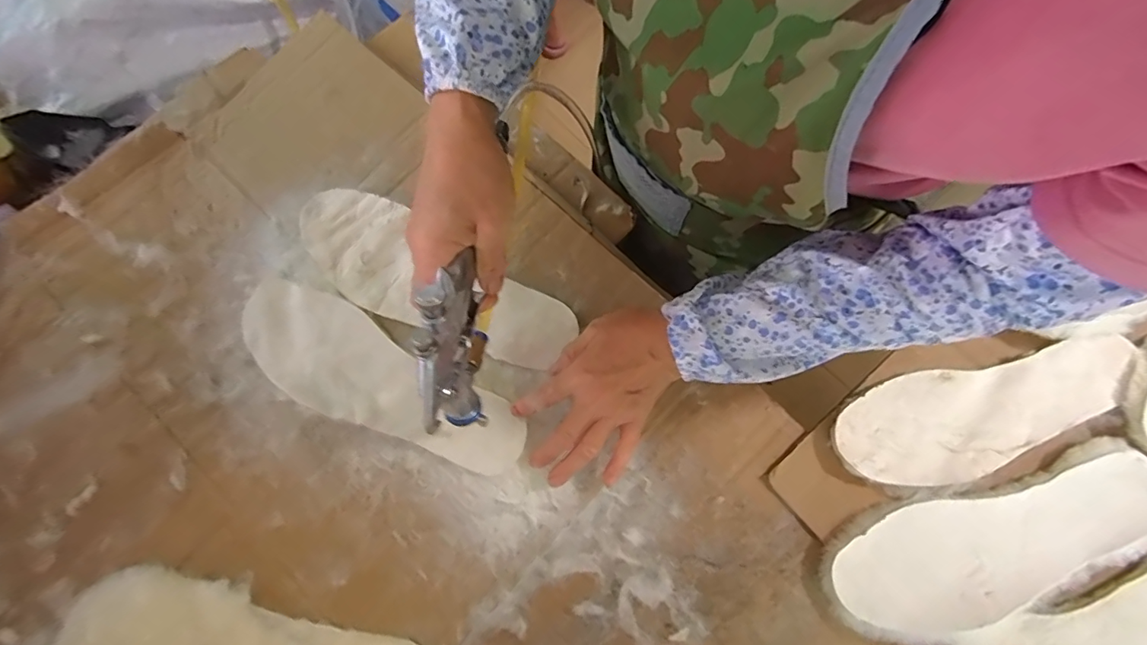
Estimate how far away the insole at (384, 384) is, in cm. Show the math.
Edges: (242, 309), (523, 450)
Physical size ≈ 27.7 cm
Size in the image = sqrt((523 - 242)^2 + (450 - 309)^2) = 314 px
Focal length ≈ 490 px
Distance from the camera = focal length * physical size / size in the image = 490 * 27.7 / 314 = 43.2 cm
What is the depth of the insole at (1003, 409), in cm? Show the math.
Edges: (835, 451), (1119, 388)
Physical size ≈ 25.4 cm
Size in the image = sqrt((1119 - 835)^2 + (451 - 388)^2) = 291 px
Distance from the camera = focal length * physical size / size in the image = 490 * 25.4 / 291 = 42.8 cm
